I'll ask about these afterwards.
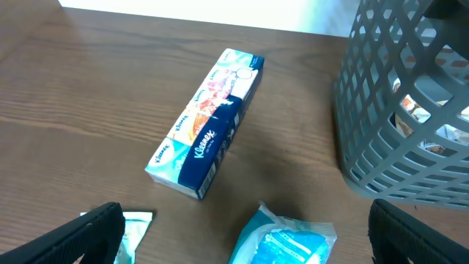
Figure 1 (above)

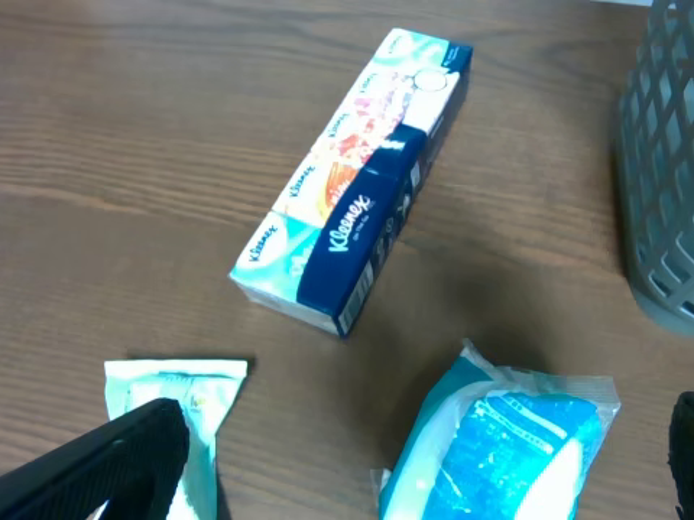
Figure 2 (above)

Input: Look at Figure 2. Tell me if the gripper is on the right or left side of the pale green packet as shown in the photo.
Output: right
